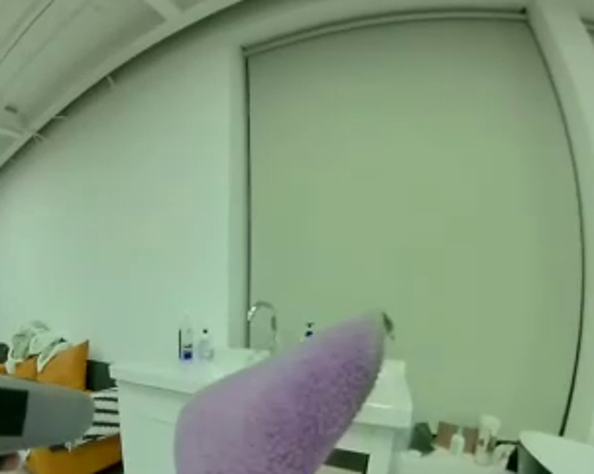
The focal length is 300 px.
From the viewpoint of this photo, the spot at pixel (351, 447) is 62 centimetres away.
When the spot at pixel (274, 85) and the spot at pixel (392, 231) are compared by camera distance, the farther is the spot at pixel (274, 85).
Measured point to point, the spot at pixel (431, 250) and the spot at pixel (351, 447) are 92 centimetres apart.
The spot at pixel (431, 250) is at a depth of 129 centimetres.
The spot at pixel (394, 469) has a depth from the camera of 93 centimetres.
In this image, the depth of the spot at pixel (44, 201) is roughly 201 centimetres.
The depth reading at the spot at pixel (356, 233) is 140 centimetres.
